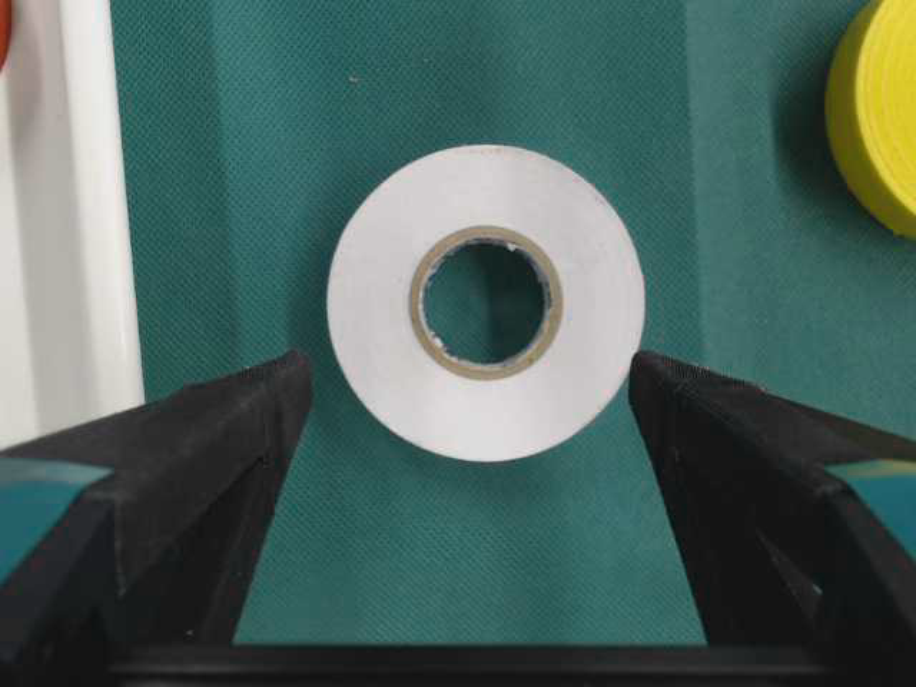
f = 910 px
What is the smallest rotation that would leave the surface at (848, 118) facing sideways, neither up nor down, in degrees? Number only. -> 1
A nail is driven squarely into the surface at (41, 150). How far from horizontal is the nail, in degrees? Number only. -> 84
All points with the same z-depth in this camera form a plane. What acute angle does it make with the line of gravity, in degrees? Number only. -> 88
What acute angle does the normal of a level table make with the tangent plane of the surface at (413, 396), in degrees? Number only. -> 89
